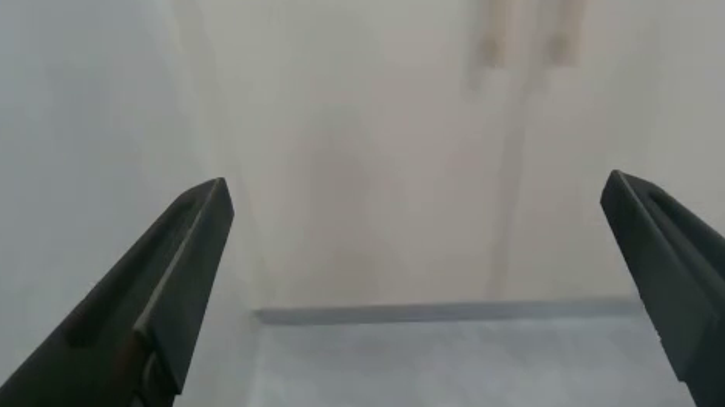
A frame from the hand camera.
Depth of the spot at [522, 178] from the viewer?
73 centimetres
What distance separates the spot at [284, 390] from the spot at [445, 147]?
53 centimetres
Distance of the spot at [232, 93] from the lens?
66 centimetres
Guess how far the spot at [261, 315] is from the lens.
93 centimetres
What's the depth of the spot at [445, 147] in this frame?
70 centimetres
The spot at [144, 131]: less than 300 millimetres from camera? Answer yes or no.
no
